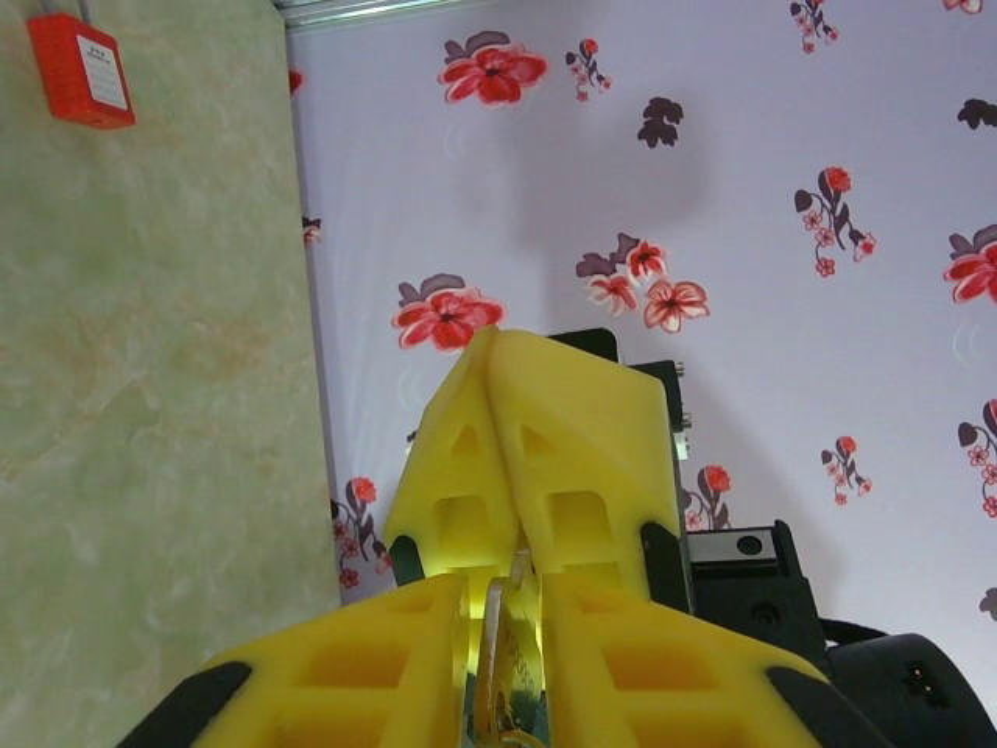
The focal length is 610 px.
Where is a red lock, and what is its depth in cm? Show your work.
Position in the image: (78, 70)
Edge pixels: (41, 76), (120, 54)
Span in the image = sqrt((120 - 41)**2 + (76 - 54)**2) = 82 px
Real span ~ 4.3 cm
Distance = focal length * real span / span in the image = 610 * 4.3 / 82 = 32.0 cm
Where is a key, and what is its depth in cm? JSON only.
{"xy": [508, 673], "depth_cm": 9.5}
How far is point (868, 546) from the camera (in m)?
0.624
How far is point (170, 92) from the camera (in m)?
0.413
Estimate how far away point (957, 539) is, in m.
0.619
